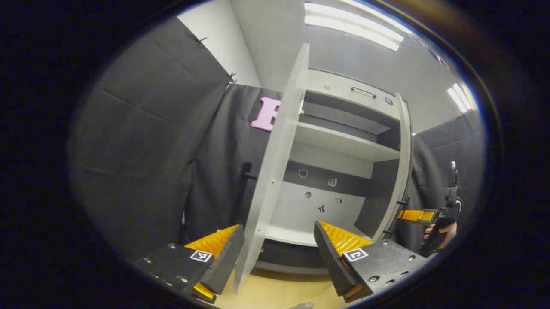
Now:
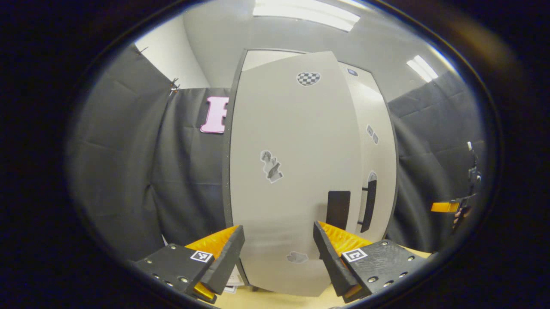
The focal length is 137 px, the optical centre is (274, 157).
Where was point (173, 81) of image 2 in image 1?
[231, 75]
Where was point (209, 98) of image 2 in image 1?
[262, 98]
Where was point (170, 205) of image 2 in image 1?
[205, 181]
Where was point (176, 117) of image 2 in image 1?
[231, 109]
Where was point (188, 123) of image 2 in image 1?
[241, 116]
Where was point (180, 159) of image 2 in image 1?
[227, 145]
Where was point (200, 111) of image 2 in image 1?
[253, 107]
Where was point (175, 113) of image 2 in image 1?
[230, 105]
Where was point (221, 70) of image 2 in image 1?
[275, 71]
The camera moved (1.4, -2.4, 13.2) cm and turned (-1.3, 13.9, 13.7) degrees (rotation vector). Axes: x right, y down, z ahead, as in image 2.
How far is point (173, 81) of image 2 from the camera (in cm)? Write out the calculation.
In image 1: (231, 75)
Lens distortion: too large to triangulate
Estimated depth: about 80.4 cm
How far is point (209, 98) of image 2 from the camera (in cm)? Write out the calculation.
In image 1: (262, 98)
Lens distortion: too large to triangulate
Estimated depth: about 88.5 cm
